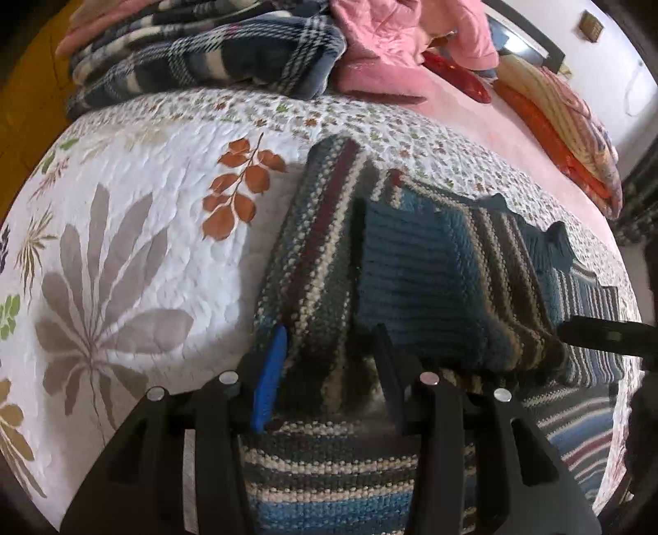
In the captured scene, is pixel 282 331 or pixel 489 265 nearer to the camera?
pixel 282 331

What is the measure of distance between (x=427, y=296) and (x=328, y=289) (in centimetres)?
5.9

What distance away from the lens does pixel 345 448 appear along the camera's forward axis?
0.109 m

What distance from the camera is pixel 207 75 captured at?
205mm

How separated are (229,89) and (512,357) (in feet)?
1.201

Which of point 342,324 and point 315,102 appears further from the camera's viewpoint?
point 315,102

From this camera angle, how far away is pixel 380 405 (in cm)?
12.1

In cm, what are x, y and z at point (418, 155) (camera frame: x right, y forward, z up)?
(9.4, 23.9, 12.2)

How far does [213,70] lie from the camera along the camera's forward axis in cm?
20.0

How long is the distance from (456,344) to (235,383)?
120 mm

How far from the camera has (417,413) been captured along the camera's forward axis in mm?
66

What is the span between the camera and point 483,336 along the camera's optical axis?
0.127 meters

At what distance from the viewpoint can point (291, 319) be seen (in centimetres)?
12.2

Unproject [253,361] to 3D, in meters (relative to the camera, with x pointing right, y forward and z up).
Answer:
(-0.029, 0.089, -0.035)

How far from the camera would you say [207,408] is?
62 mm

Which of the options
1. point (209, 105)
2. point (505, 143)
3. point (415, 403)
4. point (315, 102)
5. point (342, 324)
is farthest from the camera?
point (505, 143)

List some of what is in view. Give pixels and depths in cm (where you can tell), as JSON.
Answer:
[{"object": "striped knit sweater", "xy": [432, 272], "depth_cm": 14.8}, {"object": "plaid blanket", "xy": [206, 54]}, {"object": "leaf-print quilt", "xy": [123, 247], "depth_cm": 13.2}]

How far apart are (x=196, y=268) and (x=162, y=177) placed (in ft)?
0.303
